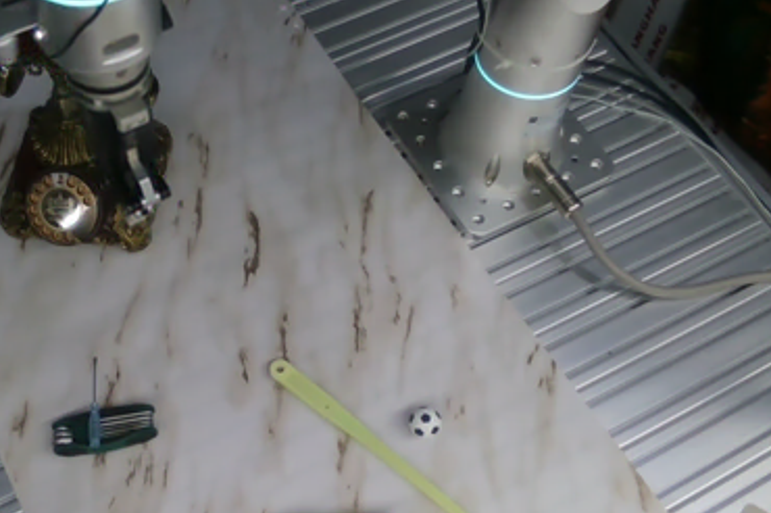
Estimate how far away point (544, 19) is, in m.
0.99
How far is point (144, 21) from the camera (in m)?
0.72
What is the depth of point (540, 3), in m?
0.97
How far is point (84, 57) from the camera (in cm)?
72.0
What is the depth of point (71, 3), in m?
0.69
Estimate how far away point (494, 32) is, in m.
1.04
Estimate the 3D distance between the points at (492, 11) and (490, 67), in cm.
6.6
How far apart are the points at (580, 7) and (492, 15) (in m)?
0.10
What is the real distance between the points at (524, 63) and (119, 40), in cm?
51.2
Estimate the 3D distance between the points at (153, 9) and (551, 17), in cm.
45.9
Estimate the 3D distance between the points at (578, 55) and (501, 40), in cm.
8.5
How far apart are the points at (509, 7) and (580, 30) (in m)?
0.08
